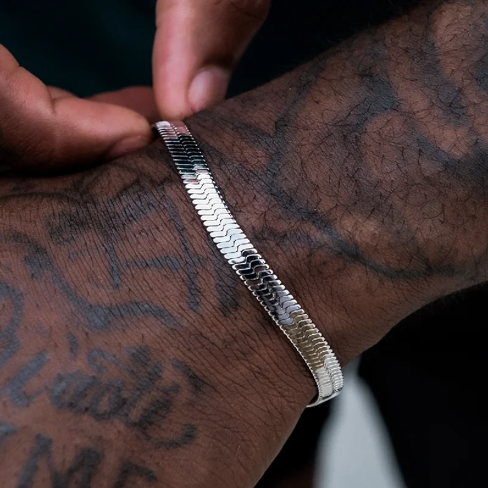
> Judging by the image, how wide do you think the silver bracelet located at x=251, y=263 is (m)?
0.006 m
